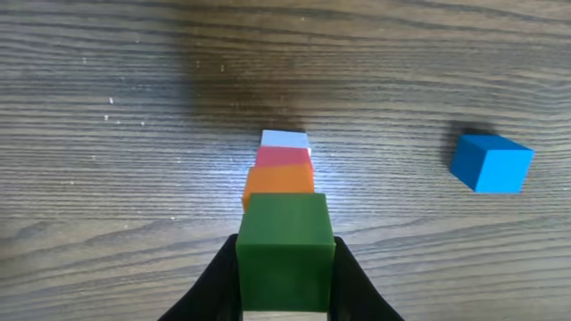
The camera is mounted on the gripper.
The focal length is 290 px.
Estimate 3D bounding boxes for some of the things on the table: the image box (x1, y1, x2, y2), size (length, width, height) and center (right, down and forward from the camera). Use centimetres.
1. blue block: [451, 135, 534, 193]; [2.8, 2.7, 2.7]; [11.6, 0.0, 16.9] cm

